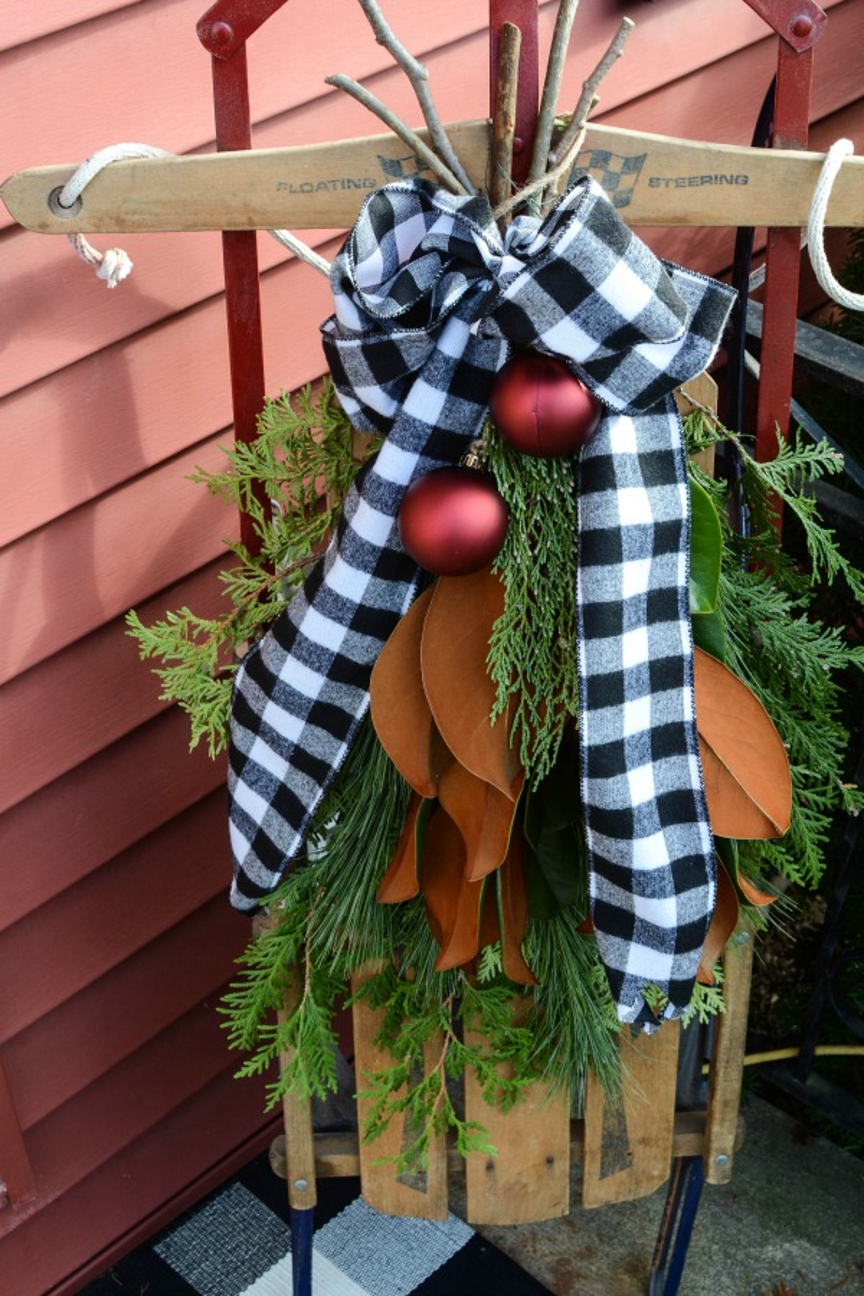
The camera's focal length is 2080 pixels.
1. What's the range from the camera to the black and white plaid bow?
Maybe 130 centimeters.
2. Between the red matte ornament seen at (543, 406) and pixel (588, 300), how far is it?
I get 7 centimeters.
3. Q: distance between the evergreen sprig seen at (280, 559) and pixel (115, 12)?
Close to 43 centimeters.
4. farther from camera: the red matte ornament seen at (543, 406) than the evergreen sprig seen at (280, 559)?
No
